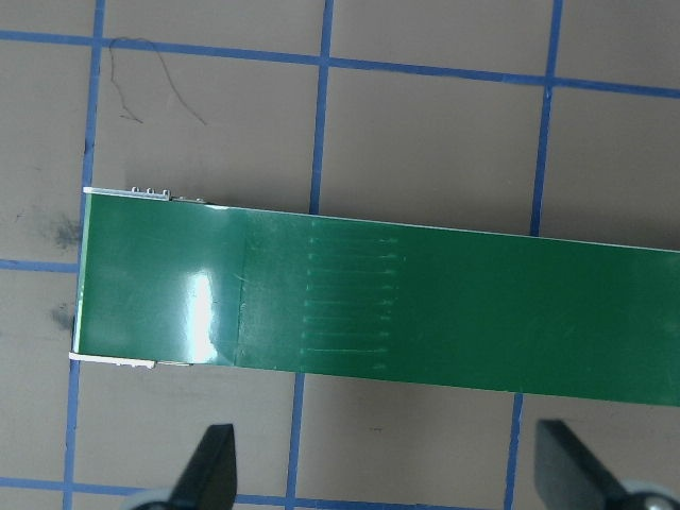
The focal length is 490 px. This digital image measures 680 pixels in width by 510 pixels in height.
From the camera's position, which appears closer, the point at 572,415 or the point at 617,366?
the point at 617,366

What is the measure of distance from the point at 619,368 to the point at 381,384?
234 mm

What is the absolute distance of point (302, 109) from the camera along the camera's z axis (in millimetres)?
524

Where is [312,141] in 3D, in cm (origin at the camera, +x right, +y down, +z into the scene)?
(-3.5, -11.8, 52.5)

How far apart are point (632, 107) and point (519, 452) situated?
1.301ft

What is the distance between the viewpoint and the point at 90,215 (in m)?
0.450

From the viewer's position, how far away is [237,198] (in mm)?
524

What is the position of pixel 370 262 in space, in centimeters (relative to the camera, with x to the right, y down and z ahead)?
(2.2, 1.0, 45.7)

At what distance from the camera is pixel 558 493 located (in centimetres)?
12.9

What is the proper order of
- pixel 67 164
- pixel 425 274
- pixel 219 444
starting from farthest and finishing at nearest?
1. pixel 67 164
2. pixel 425 274
3. pixel 219 444

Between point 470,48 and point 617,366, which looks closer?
point 617,366

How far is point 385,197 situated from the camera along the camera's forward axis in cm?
52.8

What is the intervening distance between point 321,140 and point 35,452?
0.454m

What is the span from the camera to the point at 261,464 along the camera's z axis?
1.742 ft

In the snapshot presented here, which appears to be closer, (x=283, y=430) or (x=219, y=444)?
(x=219, y=444)

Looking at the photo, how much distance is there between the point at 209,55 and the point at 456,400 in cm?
45.4

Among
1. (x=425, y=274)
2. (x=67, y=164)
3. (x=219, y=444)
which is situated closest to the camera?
(x=219, y=444)

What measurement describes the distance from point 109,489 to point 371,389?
11.88 inches

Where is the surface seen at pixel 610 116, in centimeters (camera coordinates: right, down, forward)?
(28.8, -14.8, 53.3)

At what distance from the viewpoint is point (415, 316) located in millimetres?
459

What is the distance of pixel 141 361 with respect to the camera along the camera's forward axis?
456 millimetres

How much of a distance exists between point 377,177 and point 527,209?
6.55 inches

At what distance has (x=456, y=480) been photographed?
537 millimetres
